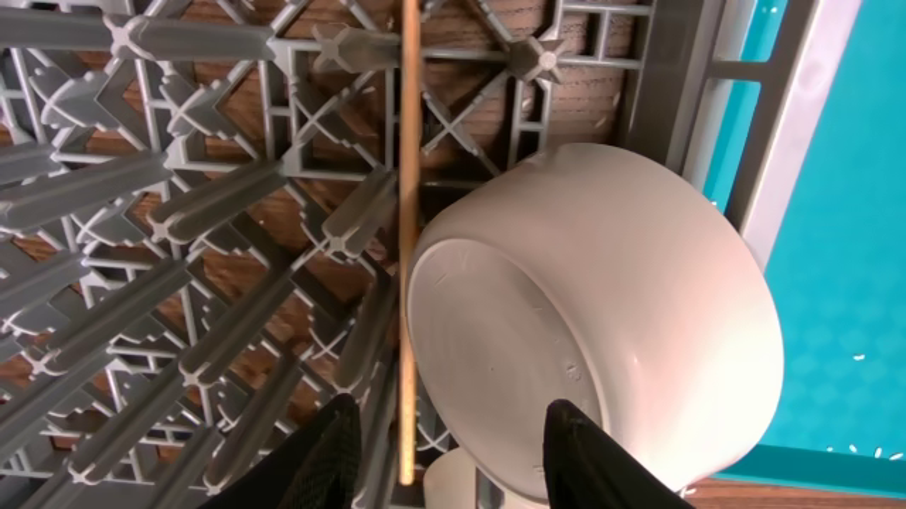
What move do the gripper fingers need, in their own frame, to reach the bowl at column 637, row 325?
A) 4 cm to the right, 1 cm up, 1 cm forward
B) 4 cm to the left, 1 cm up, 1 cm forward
A
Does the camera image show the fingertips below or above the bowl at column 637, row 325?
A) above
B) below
B
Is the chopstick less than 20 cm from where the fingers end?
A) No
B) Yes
B
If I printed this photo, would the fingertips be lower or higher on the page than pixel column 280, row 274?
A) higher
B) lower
B
